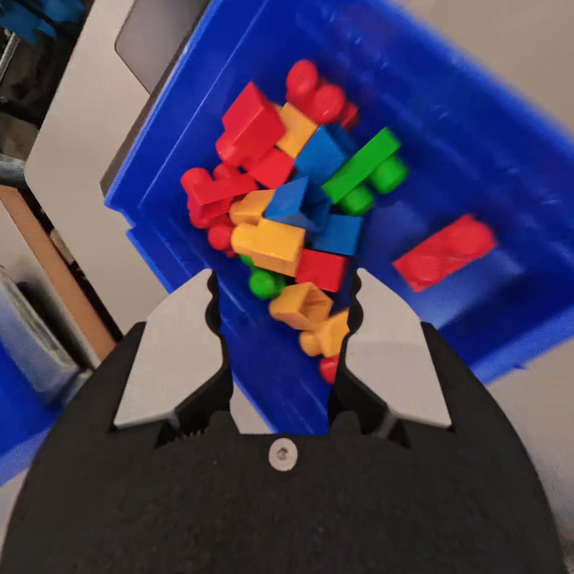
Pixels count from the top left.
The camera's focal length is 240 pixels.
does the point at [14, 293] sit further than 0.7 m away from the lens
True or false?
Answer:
false
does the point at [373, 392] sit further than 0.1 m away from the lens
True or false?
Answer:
false
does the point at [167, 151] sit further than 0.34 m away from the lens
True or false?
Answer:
false
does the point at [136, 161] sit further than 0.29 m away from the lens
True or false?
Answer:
false
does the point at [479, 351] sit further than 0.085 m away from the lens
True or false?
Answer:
true
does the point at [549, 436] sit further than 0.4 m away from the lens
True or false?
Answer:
false
